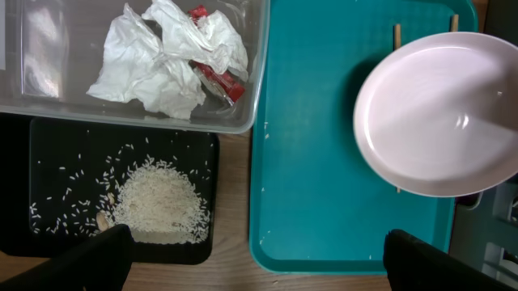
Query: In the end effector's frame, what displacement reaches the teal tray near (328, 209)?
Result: right 4.0 inches, down 7.3 inches, forward 9.5 inches
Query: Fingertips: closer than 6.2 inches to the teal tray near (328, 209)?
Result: no
